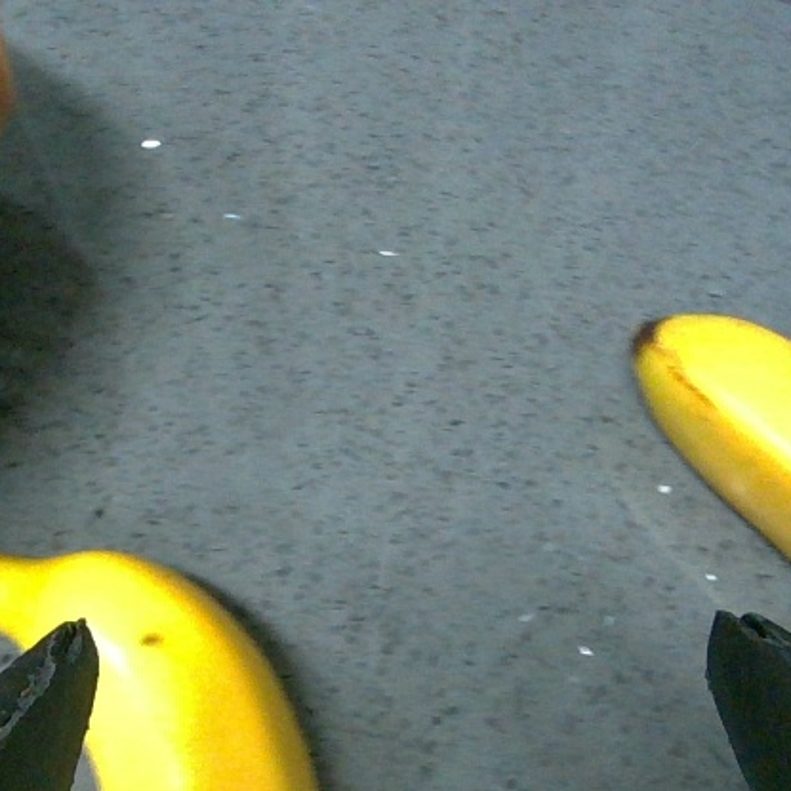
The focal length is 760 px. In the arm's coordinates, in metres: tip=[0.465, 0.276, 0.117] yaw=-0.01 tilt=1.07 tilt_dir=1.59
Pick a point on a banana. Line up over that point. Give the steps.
Banana: at (195, 744)
Where the gripper would land: (365, 758)
Gap right in the picture ~ -0.032 m
Gap up in the picture ~ -0.004 m
Picture right, in the arm's axes = (cos(yaw), sin(yaw)) = (cos(-0.01), sin(-0.01)) = (1.000, -0.010)
Picture up, in the arm's axes = (-sin(yaw), cos(yaw)) = (0.010, 1.000)
Move = gap right * picture right + gap up * picture up = -0.032 * (1.000, -0.010) + (-0.004) * (0.010, 1.000) = (-0.032, -0.004) m
New position = tip + move = (0.465, 0.276) + (-0.032, -0.004) = (0.433, 0.272) m
Length of the move = sqrt((-0.032)**2 + (-0.004)**2) = 0.032 m
Lined up before the move (within 0.02 m)? 0.032 >= 0.02, so no
